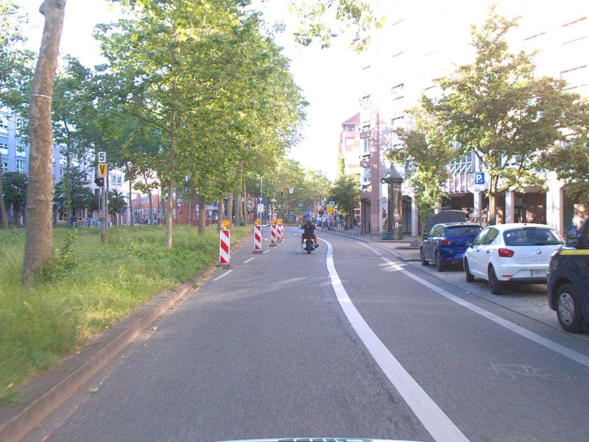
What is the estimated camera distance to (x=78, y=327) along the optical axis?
6641 millimetres

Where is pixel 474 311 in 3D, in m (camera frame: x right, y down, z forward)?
(3.11, 1.49, 10.25)

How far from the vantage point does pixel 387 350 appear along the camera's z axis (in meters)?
7.01

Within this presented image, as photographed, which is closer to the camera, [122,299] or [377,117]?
[122,299]

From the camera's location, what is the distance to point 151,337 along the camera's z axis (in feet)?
25.3

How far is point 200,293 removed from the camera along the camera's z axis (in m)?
12.3

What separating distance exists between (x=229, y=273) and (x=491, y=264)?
713 centimetres

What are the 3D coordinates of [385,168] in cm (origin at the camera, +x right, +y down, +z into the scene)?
(831, -455, 5448)

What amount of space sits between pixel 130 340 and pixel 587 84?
34806 millimetres

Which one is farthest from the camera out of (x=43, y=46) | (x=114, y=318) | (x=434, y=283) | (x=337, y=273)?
(x=337, y=273)

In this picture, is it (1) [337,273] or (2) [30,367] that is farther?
(1) [337,273]

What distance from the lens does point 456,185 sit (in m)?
45.5

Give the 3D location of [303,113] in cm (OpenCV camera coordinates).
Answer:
(75, -848, 4938)

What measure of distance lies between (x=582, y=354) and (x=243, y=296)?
21.2 ft

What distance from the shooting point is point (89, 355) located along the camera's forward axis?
5877 mm

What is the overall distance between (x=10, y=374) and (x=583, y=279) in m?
7.11

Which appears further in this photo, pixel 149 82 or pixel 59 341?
pixel 149 82

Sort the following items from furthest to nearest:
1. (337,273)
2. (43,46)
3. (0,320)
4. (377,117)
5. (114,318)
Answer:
(377,117)
(337,273)
(43,46)
(114,318)
(0,320)

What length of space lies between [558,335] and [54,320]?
653 centimetres

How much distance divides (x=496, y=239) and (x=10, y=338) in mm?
10290

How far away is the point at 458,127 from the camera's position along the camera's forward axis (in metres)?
23.8

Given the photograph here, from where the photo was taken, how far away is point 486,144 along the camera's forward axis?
21.2 m

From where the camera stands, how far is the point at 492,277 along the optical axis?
13088 mm
